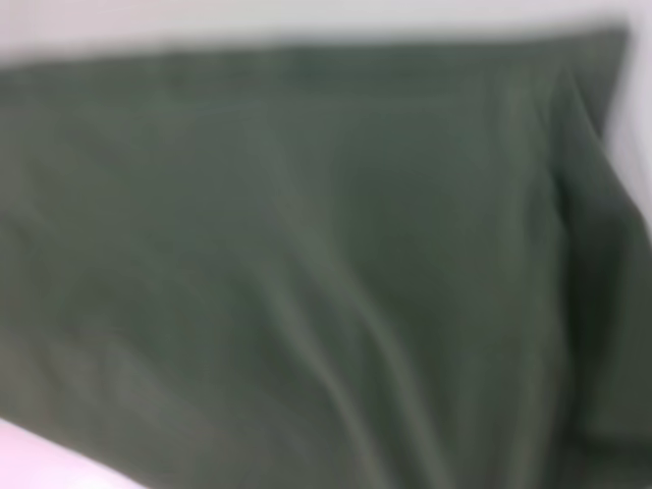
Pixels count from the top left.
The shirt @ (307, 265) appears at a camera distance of 12.5 in.
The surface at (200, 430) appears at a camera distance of 13.1 in.
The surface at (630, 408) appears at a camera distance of 9.1 in.
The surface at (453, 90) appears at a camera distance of 11.5 in.
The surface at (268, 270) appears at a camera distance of 13.0 in.
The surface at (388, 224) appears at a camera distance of 11.9 in.
